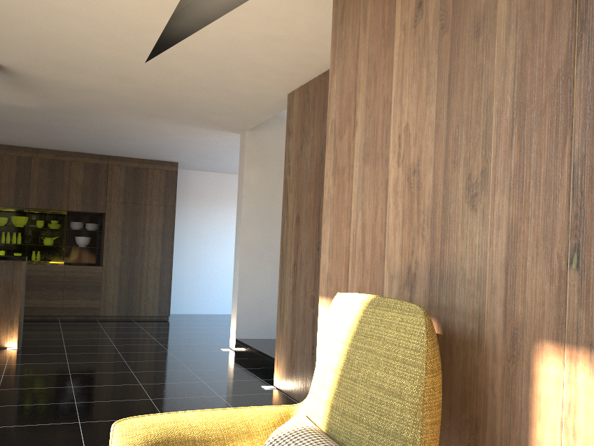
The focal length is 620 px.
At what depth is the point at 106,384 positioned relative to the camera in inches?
213

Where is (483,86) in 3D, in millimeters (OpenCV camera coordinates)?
(562, -410, 1865)

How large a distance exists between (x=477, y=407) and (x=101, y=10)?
11.0 feet

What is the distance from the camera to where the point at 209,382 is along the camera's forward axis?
5.69m

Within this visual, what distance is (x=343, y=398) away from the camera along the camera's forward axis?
1869mm

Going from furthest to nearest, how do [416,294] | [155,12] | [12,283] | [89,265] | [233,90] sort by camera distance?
1. [89,265]
2. [12,283]
3. [233,90]
4. [155,12]
5. [416,294]

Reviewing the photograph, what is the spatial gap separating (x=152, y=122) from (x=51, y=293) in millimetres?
4052

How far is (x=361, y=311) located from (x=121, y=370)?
471 cm

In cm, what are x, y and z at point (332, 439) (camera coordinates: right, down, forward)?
(11, 66, 187)

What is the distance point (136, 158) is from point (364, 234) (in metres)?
8.57

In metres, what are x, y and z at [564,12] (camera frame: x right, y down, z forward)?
(0.68, -0.54, 1.59)

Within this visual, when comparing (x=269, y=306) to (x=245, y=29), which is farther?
(x=269, y=306)

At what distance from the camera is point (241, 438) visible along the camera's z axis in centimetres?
205

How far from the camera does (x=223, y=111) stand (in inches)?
262

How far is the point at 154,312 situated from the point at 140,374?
466cm

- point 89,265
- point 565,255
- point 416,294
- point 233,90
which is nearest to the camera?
point 565,255

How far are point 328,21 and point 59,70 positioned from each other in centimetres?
266

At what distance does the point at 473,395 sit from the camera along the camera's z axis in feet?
5.95

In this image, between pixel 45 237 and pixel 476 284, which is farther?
pixel 45 237

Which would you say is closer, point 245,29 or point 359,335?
point 359,335

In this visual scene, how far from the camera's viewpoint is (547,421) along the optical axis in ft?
5.06

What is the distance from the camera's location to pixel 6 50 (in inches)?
193

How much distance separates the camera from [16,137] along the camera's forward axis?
8997 mm
